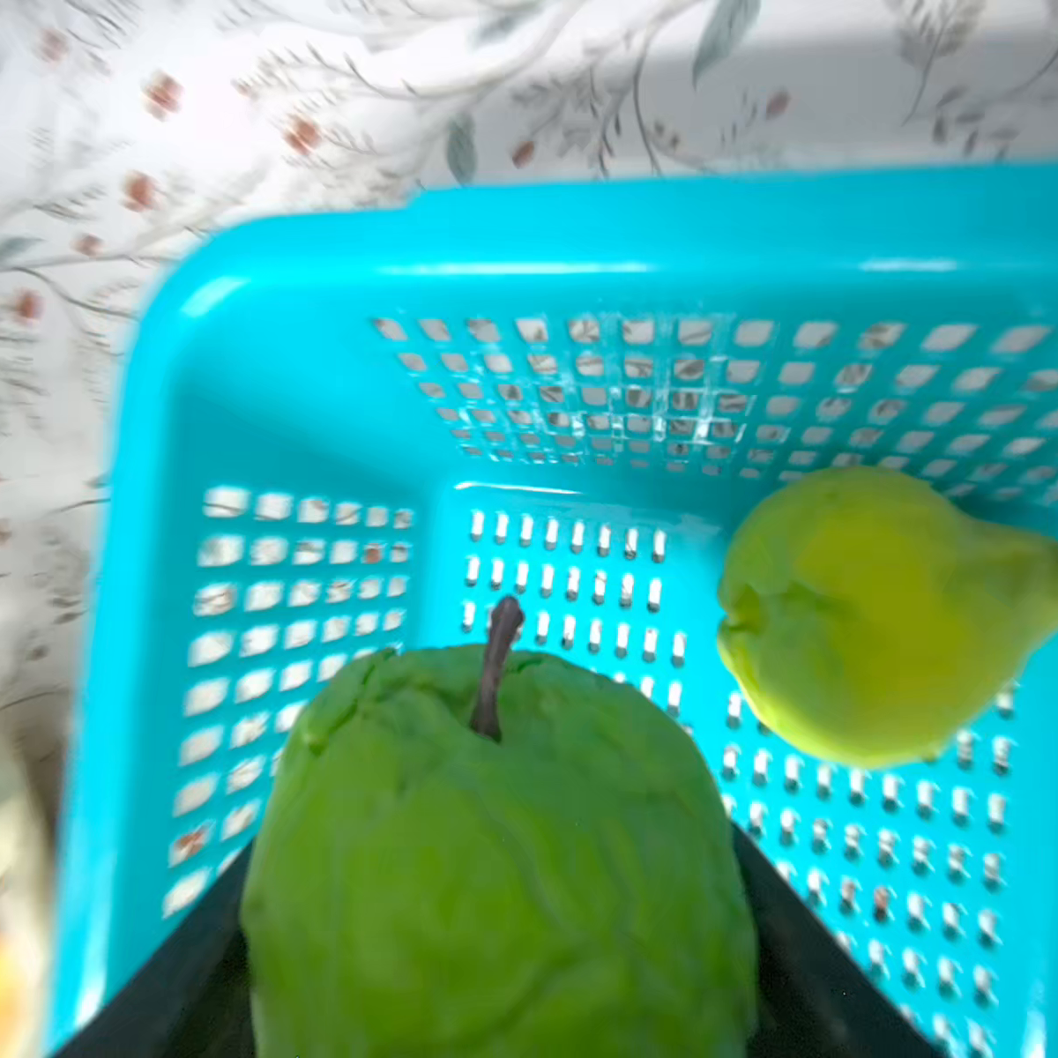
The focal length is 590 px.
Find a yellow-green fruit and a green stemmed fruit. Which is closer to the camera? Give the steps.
Yellow-green fruit: pixel (878, 614), depth ≈ 12.3 cm
Green stemmed fruit: pixel (503, 843), depth ≈ 6.1 cm
Depths: 6.1 < 12.3
Closer: green stemmed fruit
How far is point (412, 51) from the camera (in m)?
0.227
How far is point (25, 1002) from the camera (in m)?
0.178
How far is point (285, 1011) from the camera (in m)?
0.060
